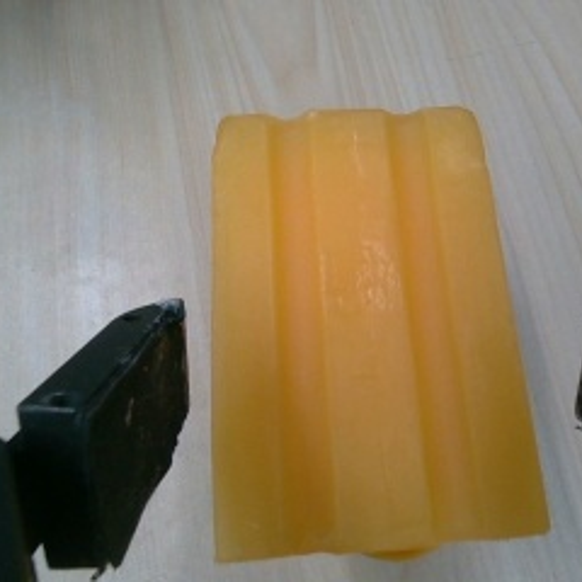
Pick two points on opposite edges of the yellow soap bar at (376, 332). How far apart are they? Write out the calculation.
True size ≈ 7.0 cm
Edge pixels: (214, 338), (514, 328)
Size in the image = √((514 - 214)² + (338 - 328)²) = 300 px
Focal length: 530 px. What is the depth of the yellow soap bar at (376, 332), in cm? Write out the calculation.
Distance = focal length × true size / size in the image = 530 × 7.0 / 300 = 12.4 cm
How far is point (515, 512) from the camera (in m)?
0.110
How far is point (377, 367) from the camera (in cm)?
11.9
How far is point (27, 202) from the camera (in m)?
0.227
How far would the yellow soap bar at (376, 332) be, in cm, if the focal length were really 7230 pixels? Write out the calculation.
Distance = focal length × true size / size in the image = 7230 × 7.0 / 300 = 168.7 cm
